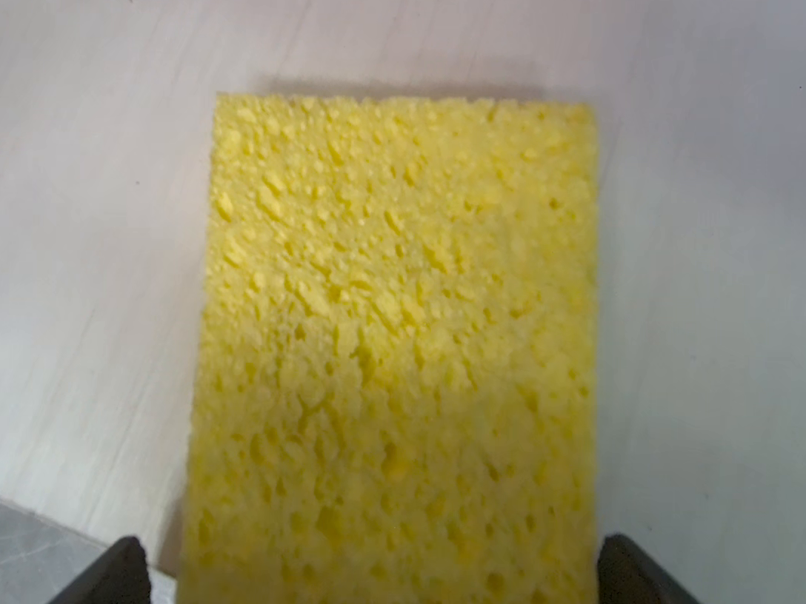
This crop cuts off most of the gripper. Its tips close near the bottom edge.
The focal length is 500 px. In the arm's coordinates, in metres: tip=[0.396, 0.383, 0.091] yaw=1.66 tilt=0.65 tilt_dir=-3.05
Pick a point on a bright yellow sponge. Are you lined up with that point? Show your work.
Bright yellow sponge: pixel (385, 598)
Where the gripper would land if lowered vertically: (376, 565)
Gap right in the image ≈ 0.001 m
Gap up in the image ≈ -0.001 m
Image right, in the arm's axes = (cos(yaw), sin(yaw)) = (cos(1.66), sin(1.66)) = (-0.089, 0.996)
Image up, in the arm's axes = (-sin(yaw), cos(yaw)) = (-0.996, -0.089)
Move = gap right × image right + gap up × image up = 0.001 × (-0.089, 0.996) + (-0.001) × (-0.996, -0.089) = (0.001, 0.001) m
Goal = tip + move = (0.396, 0.383) + (0.001, 0.001) = (0.397, 0.384) m
Distance to move = √(0.001² + 0.001²) = 0.001 m
Lined up (within 0.02 m)? 0.001 < 0.02, so yes
